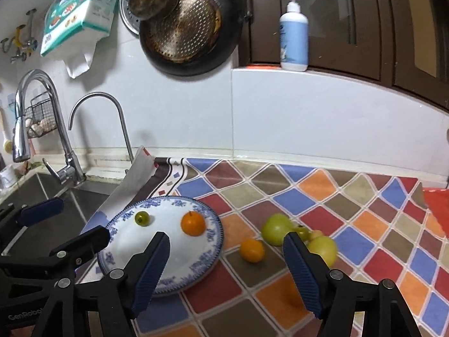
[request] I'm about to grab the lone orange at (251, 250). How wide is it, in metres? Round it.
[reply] 0.04
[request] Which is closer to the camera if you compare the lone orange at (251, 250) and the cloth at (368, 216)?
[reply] lone orange
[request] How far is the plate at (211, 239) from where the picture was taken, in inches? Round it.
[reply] 12
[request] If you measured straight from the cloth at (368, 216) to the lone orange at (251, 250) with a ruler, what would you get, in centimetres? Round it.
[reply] 26
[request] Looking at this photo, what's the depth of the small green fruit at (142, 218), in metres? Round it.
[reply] 0.32
